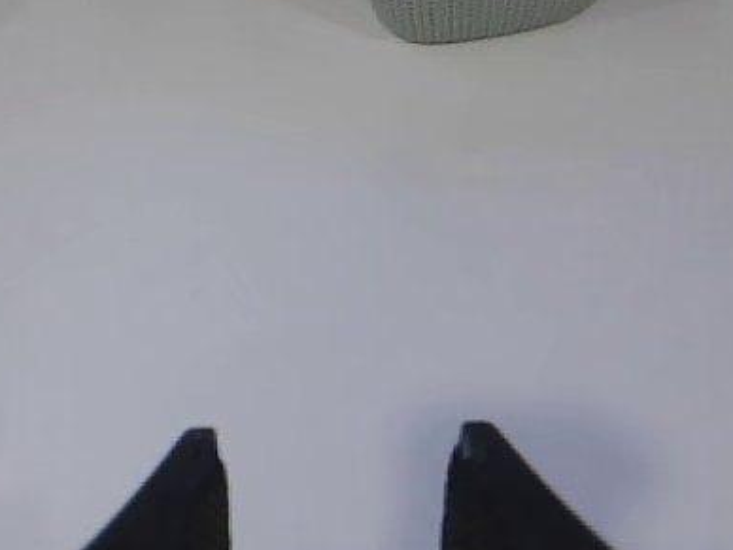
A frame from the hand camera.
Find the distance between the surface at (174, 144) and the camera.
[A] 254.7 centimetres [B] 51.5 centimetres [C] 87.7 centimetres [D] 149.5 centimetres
B
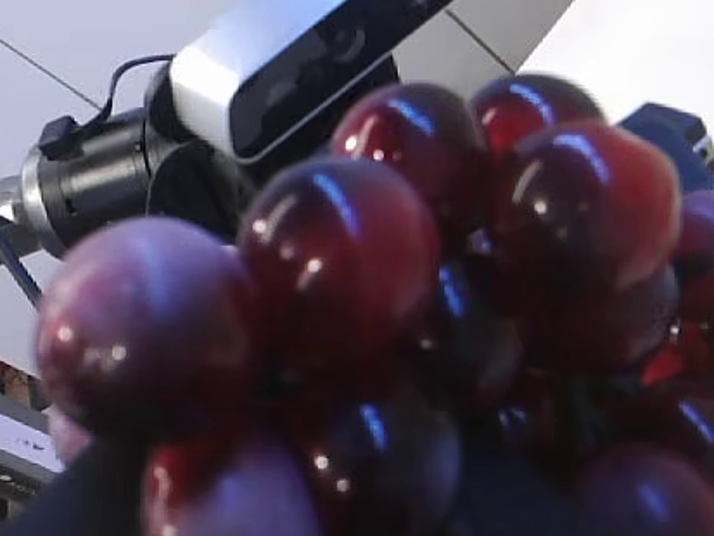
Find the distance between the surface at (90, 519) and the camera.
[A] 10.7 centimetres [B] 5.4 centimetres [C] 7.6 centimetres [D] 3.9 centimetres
C
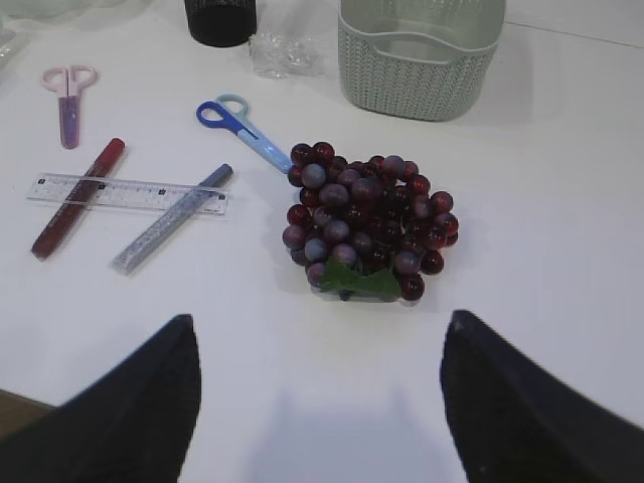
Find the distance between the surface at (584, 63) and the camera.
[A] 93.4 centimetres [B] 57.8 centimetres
B
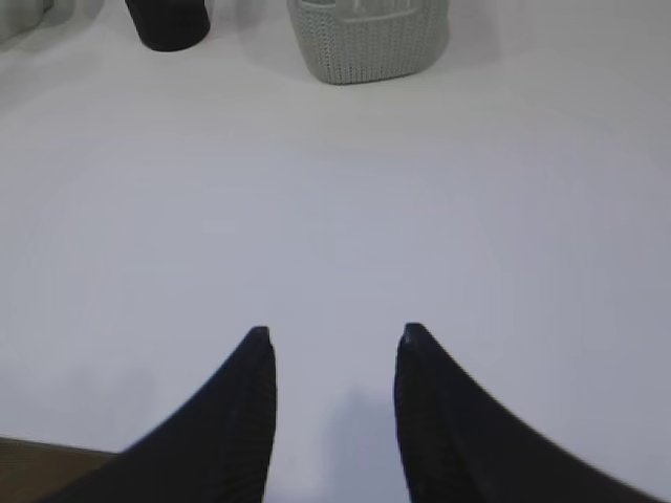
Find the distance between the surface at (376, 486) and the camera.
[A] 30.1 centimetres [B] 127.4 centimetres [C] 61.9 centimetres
A
